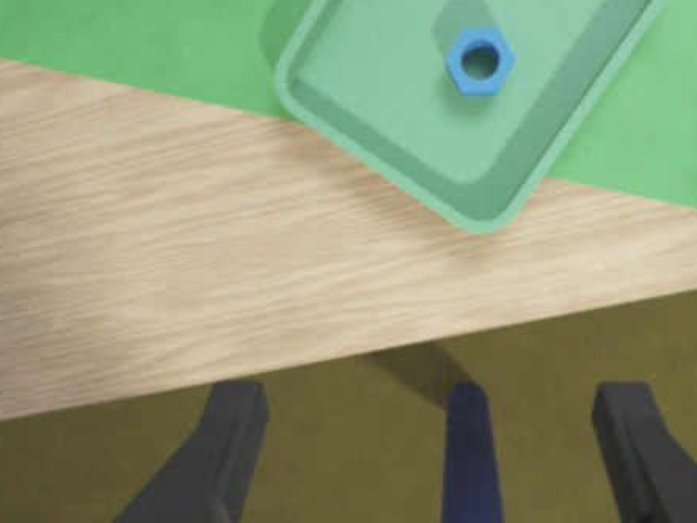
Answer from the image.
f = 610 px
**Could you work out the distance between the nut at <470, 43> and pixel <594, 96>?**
7.0 centimeters or so.

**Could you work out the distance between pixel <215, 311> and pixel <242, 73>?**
14.2 centimeters or so.

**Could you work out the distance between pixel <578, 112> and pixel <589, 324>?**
103.6 centimeters or so.

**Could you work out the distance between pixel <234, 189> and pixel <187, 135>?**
4.1 centimeters or so.

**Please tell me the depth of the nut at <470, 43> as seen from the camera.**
I'd estimate 31.5 centimeters.

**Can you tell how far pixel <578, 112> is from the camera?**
About 30.4 centimeters from the camera.

